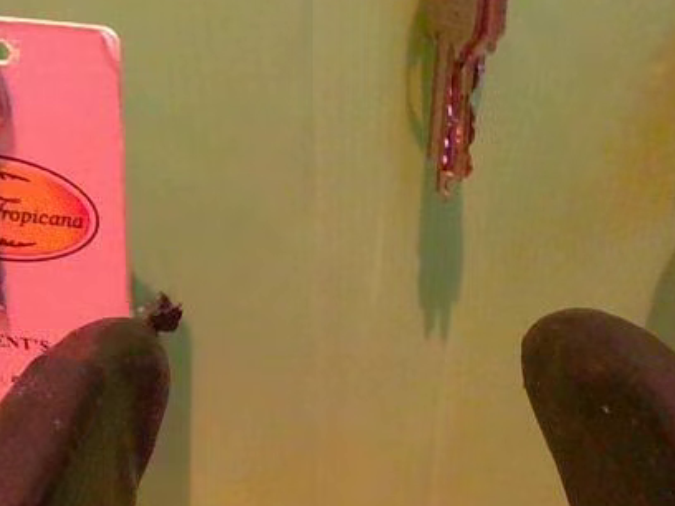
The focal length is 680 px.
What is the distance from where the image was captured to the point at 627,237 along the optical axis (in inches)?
8.19

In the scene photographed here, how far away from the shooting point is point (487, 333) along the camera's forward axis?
8.02 inches

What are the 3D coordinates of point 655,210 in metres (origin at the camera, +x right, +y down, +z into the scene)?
(0.095, -0.012, 0.208)

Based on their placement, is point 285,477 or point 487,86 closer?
point 487,86

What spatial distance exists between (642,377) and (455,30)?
0.09m

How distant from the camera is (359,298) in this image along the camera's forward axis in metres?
0.18

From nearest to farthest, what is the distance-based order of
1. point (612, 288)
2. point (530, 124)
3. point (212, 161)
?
point (212, 161)
point (530, 124)
point (612, 288)

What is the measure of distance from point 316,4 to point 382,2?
1.5 cm

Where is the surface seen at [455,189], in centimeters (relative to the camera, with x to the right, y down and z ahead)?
(3.0, -1.6, 17.6)

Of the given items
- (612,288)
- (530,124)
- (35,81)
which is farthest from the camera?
(612,288)

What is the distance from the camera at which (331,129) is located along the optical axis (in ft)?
0.51

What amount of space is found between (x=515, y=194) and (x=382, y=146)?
44mm

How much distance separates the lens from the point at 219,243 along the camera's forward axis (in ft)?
0.51

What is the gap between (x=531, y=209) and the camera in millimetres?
189

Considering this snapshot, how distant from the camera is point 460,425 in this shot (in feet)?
0.71

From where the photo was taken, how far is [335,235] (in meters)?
0.17

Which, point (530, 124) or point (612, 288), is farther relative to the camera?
point (612, 288)

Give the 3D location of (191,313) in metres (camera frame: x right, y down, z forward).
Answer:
(-0.035, 0.015, 0.161)

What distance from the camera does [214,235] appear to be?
0.509 feet

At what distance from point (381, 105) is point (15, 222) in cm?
8.4

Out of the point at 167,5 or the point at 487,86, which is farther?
the point at 487,86

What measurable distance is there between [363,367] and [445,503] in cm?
7.4

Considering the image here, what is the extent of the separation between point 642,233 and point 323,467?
11.9 cm
